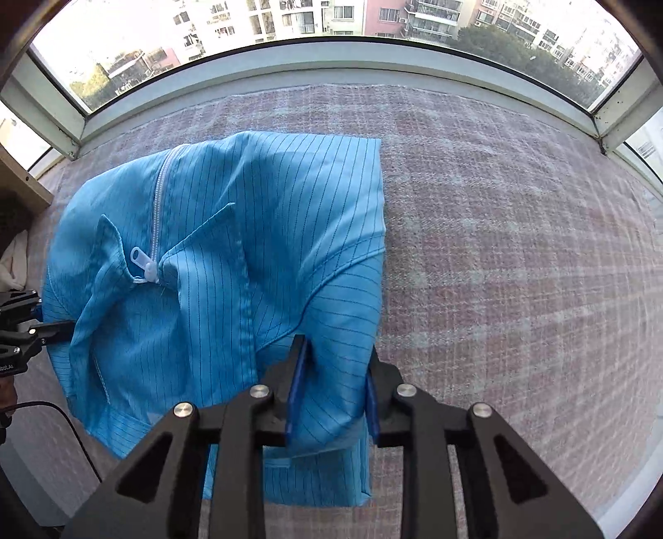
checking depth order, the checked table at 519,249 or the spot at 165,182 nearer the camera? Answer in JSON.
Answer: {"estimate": "spot at 165,182"}
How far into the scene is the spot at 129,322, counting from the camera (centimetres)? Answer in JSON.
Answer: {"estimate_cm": 12.5}
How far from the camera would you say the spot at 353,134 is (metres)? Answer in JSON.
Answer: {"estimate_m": 0.172}
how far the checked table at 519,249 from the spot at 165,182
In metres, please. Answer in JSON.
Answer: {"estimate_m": 0.243}
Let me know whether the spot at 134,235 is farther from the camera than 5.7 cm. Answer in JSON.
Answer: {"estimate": true}
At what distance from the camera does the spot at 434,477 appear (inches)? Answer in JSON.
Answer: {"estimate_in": 1.5}
